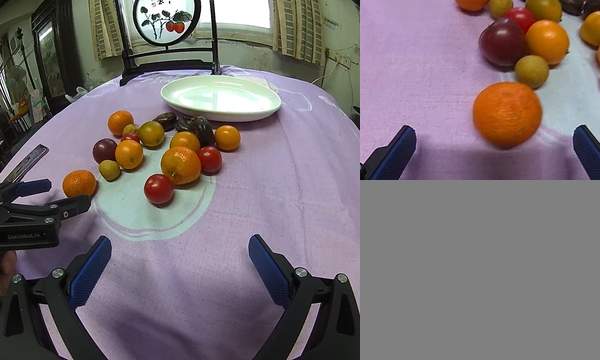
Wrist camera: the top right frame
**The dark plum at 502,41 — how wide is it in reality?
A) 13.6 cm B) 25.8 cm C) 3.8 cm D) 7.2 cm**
C

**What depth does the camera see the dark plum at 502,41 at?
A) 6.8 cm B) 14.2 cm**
B

